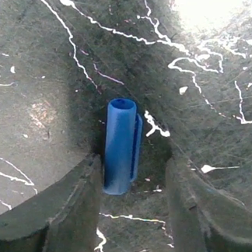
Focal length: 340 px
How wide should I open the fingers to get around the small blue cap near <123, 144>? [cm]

1.5 cm.

